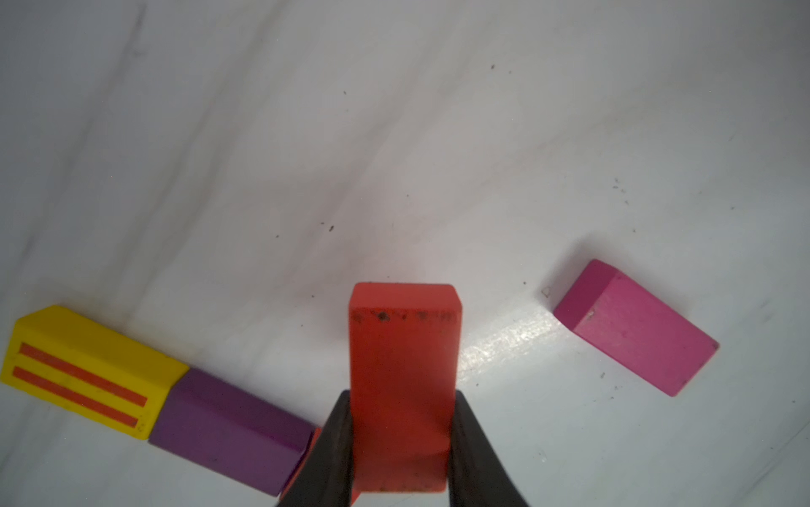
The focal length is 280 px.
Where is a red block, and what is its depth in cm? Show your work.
Position in the image: (403, 317)
Opposite edges: (351, 387), (454, 387)
Apparent size = 454 − 351 = 103 px
Actual size ≈ 2.7 cm
Depth = focal length × actual size ÷ apparent size = 280 × 2.7 ÷ 103 = 7.3 cm
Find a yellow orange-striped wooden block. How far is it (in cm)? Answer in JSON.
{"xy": [71, 361], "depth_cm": 10.8}
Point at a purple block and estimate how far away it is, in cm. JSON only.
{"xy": [217, 426], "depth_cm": 11.7}
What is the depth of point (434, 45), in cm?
10.0
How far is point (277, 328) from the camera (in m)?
0.123
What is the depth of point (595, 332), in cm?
11.3
